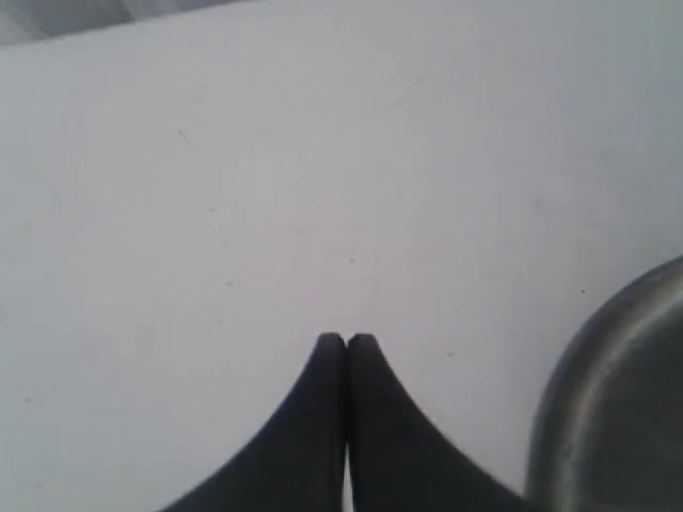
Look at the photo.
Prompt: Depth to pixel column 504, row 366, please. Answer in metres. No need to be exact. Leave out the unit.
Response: 0.25

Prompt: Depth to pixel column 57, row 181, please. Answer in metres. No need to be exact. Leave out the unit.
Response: 0.41

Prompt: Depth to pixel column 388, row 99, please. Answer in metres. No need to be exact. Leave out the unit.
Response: 0.37

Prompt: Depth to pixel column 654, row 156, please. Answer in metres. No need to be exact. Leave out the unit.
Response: 0.30

